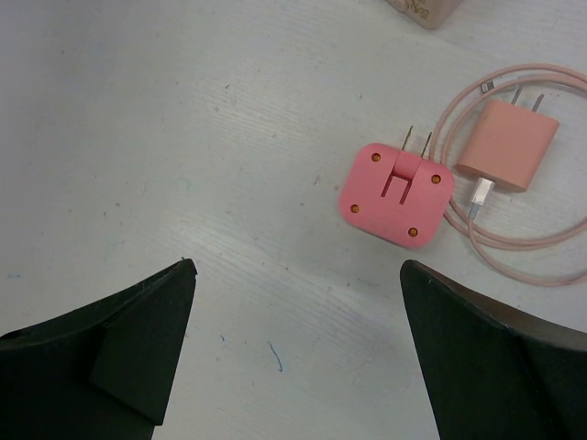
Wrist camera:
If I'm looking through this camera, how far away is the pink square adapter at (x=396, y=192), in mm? approximately 229 mm
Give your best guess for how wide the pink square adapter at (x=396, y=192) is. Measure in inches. approximately 2.5 in
